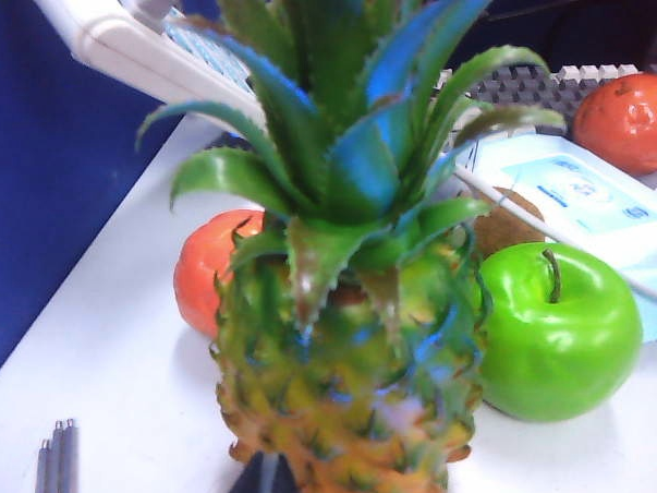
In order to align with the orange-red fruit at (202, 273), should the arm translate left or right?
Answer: left
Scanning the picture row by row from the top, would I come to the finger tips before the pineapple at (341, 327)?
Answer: no
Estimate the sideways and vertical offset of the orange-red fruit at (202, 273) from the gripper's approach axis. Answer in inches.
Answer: 2.0in to the left and 1.8in down
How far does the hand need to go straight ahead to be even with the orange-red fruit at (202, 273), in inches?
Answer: 5.8in
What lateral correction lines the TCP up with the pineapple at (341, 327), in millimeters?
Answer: 15mm to the right
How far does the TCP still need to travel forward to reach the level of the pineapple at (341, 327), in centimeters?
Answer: 4.1cm
